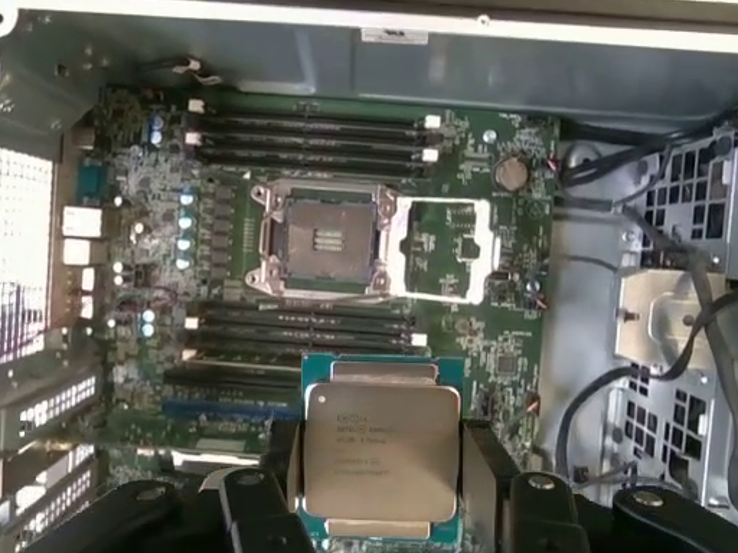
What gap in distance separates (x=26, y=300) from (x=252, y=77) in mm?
182

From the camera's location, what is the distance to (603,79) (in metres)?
0.304

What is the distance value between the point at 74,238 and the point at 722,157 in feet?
1.218

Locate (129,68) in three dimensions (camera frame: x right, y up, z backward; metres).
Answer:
(-0.138, 0.120, -0.317)

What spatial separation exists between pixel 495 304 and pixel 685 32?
0.644ft

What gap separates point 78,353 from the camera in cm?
34.8

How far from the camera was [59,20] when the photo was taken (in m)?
0.231

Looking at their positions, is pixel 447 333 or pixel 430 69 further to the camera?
pixel 447 333

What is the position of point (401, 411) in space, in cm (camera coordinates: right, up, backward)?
(0.9, -3.7, -15.9)

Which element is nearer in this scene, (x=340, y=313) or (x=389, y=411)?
(x=389, y=411)

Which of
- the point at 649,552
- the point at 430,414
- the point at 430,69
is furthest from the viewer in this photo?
the point at 430,69

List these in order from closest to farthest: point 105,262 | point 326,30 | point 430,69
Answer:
point 326,30 < point 430,69 < point 105,262

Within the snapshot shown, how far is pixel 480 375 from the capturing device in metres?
0.381

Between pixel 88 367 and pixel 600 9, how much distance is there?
338 millimetres

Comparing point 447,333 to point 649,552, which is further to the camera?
point 447,333

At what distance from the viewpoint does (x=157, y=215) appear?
0.363 m

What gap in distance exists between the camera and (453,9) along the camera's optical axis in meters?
0.219

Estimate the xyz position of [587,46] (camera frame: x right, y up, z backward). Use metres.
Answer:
(0.095, 0.100, -0.251)

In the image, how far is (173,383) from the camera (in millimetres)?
363

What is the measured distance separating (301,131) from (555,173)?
0.164m

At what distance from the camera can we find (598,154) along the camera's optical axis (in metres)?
0.392

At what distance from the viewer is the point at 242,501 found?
101 mm

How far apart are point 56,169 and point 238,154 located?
0.356ft
